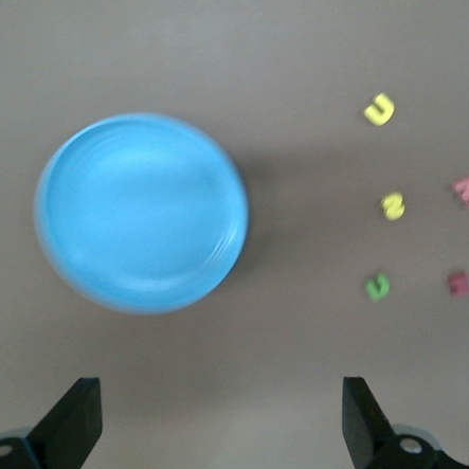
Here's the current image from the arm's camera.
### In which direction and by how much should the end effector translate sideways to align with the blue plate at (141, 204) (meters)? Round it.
left: 0.10

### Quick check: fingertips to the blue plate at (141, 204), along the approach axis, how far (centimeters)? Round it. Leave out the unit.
26

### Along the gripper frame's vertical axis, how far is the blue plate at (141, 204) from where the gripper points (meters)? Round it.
up: 0.07

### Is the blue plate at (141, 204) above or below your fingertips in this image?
above

